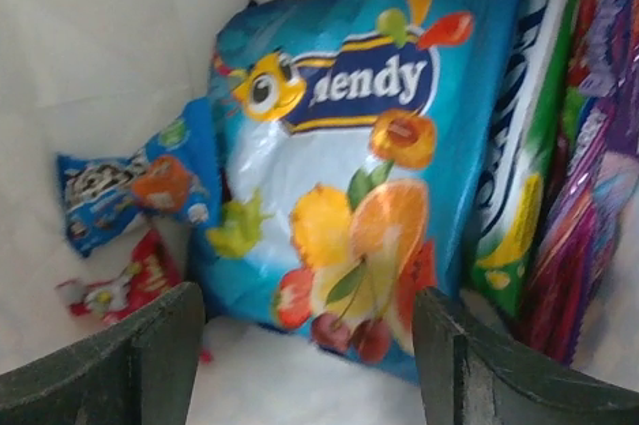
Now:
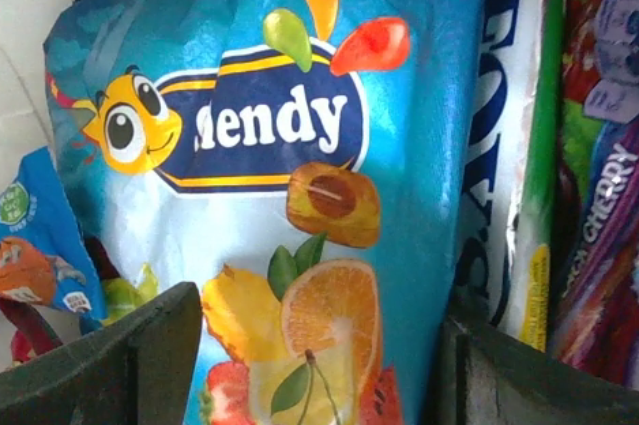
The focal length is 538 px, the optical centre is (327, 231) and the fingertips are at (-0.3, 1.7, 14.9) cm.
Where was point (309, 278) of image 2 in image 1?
[376, 194]
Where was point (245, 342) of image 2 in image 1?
[317, 250]
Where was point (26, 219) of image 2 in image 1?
[180, 143]
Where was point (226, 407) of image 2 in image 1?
[291, 301]
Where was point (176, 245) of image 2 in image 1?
[283, 171]
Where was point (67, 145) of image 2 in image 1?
[218, 101]
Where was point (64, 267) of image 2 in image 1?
[197, 183]
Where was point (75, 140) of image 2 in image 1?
[225, 98]
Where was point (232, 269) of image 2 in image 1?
[321, 186]
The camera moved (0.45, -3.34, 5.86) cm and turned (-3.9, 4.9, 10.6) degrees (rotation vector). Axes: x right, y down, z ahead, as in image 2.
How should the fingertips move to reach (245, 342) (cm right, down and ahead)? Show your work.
In image 1: (317, 250)
Lens distortion: small
With the camera's turn undone = (317, 250) rotated by (3.9, -4.9, -10.6) degrees = (271, 219)
Parallax in y = 219 − 342 = -123 px
Pixels from centre = 219 − 231 = -12 px
Depth = (focal length × move down − pixels from centre × move ahead) / parallax = (538 × (-3.34) − (-12) × 5.86) / (-123) = (-1796.92 − (-70.32)) / (-123) = -1726.6 / (-123) = 14.0 cm
Right of the camera = (x − centre x) × depth / focal length = (245 − 327) × 14.0 / 538 = -2.1 cm
Down from the camera = (y − centre y) × depth / focal length = (342 − 231) × 14.0 / 538 = 2.9 cm
From the fingertips = (right, down, depth) − fingertips = (-2.1, 2.9, 14.0) − (-0.3, 1.7, 14.9) = (-1.8, 1.2, -0.9) cm
Would closing now pinch that exact spot? yes
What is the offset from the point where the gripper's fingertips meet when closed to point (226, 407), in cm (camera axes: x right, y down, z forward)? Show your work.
In image 1: (291, 301)
Lens distortion: small
With the camera's turn undone = (291, 301) rotated by (3.9, -4.9, -10.6) degrees = (255, 274)
Parallax in y = 274 − 407 = -133 px
Pixels from centre = 274 − 231 = 43 px
Depth = (focal length × move down − pixels from centre × move ahead) / parallax = (538 × (-3.34) − 43 × 5.86) / (-133) = (-1796.92 − 251.98) / (-133) = -2048.9 / (-133) = 15.4 cm
Right of the camera = (x − centre x) × depth / focal length = (226 − 327) × 15.4 / 538 = -2.9 cm
Down from the camera = (y − centre y) × depth / focal length = (407 − 231) × 15.4 / 538 = 5.0 cm
From the fingertips = (right, down, depth) − fingertips = (-2.9, 5.0, 15.4) − (-0.3, 1.7, 14.9) = (-2.6, 3.3, 0.5) cm
Would closing now pinch that exact spot? no
